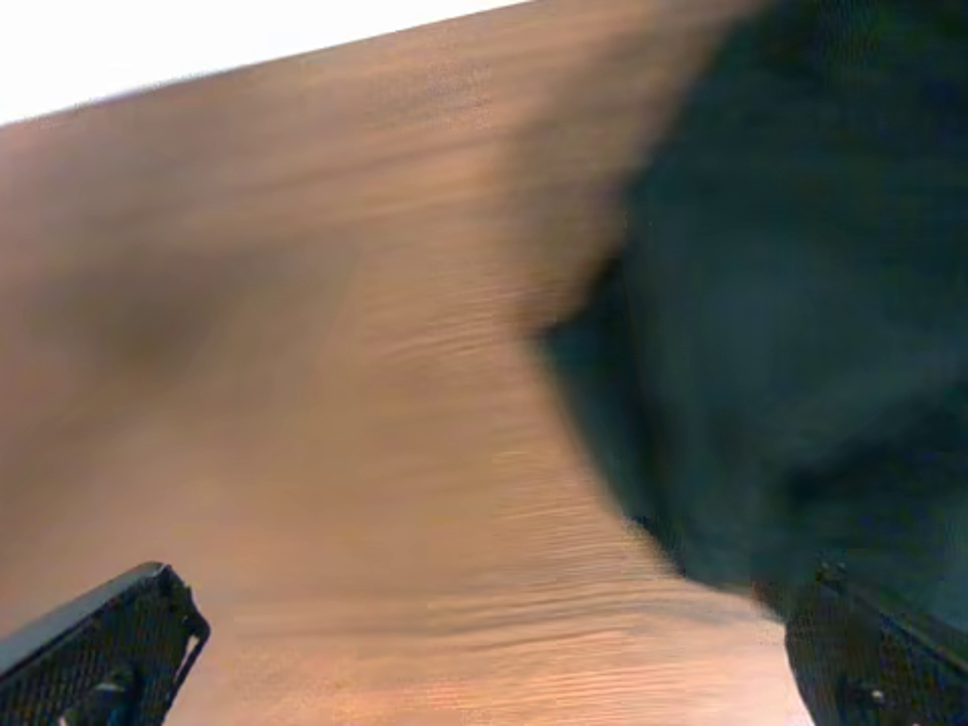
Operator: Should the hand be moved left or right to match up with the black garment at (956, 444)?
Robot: right
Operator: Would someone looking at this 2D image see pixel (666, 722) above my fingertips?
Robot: no
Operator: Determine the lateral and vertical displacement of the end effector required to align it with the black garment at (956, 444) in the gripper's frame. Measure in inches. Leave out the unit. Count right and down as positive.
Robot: (7, 2)
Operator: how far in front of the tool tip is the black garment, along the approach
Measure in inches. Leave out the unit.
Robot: 5
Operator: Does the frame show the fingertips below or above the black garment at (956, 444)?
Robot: below
